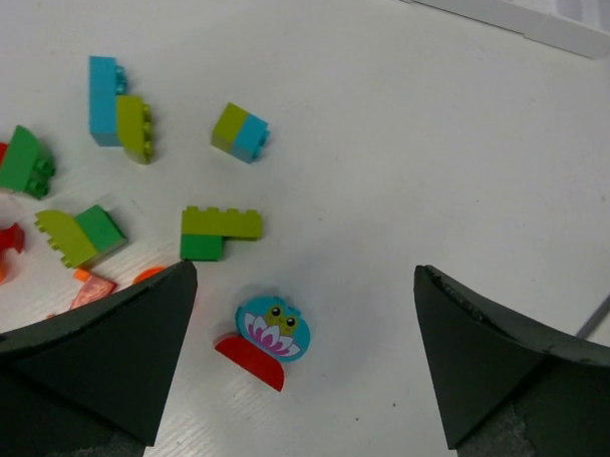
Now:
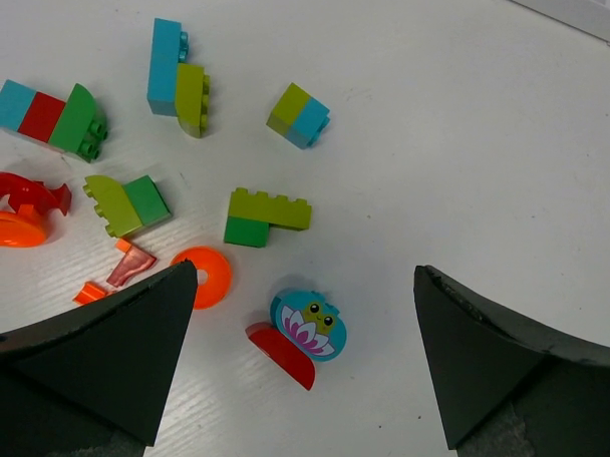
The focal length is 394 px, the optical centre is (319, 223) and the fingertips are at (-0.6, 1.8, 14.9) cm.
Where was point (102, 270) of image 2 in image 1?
[63, 302]
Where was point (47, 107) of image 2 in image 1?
out of view
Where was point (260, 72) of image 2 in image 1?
[199, 96]
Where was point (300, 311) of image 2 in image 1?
[262, 316]
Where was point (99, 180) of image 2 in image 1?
[50, 215]
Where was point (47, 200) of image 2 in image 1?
[1, 241]
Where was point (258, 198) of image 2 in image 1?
[209, 214]
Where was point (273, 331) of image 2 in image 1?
[239, 339]
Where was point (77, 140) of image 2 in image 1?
[24, 179]
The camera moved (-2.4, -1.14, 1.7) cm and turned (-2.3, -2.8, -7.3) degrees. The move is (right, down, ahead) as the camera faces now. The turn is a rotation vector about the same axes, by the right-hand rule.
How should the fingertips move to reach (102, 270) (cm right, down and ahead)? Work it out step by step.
In image 1: (63, 302)
Lens distortion: small, but the shift is too small to rely on once the turn is undone
Depth ≈ 29.6 cm
Right of the camera ≈ -16.5 cm
Down from the camera ≈ 3.5 cm
Offset = (right, down, depth) - fingertips = (-16.5, 3.5, 29.6) - (-0.6, 1.8, 14.9) = (-15.9, 1.7, 14.7) cm
Between the fingers? no
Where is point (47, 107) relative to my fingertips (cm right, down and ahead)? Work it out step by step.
In image 1: out of view, so can't triangulate
Depth ≈ 26.6 cm
Right of the camera ≈ -18.6 cm
Down from the camera ≈ -8.0 cm
Offset = (right, down, depth) - fingertips = (-18.6, -8.0, 26.6) - (-0.6, 1.8, 14.9) = (-18.0, -9.8, 11.7) cm
Between the fingers? no
